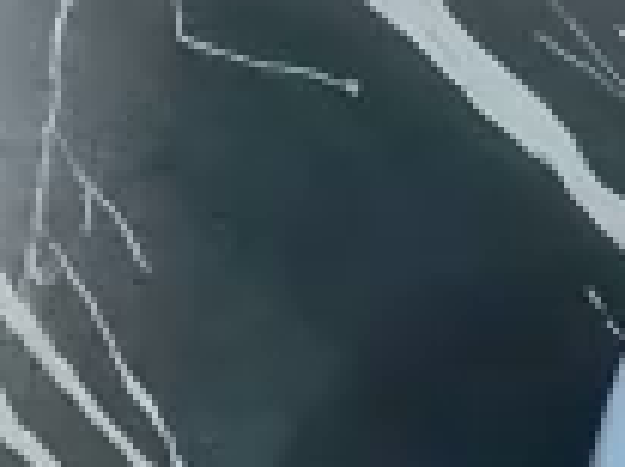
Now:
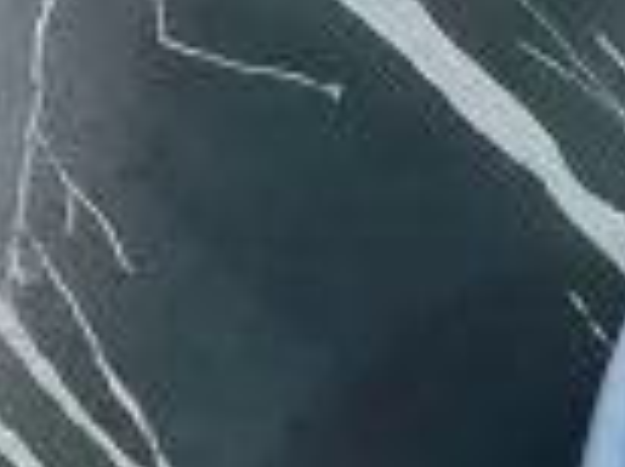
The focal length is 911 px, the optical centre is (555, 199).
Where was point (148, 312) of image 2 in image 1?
[165, 310]
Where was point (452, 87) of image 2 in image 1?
[469, 82]
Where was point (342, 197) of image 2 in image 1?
[359, 193]
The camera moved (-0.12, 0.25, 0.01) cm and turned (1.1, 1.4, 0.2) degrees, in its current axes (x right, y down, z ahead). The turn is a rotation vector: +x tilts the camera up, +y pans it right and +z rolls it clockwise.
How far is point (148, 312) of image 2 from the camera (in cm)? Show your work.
Same point in image 1: (165, 310)
Lens distortion: too large to triangulate
Estimated depth ≈ 12.0 cm
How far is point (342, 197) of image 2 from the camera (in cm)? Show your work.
Same point in image 1: (359, 193)
Lens distortion: small
Without the rotation = (359, 193) rotated by (-1.1, -1.4, -0.2) degrees = (336, 211)
Disparity in y = 211 - 197 = 14 px
Pixels from centre = 211 - 199 = 12 px
Depth = (focal length * move down - pixels from centre * move ahead) / disparity = (911 * 0.25 - 12 * 0.01) / 14 = (227.75 - 0.12) / 14 = 227.63 / 14 = 16.3 cm
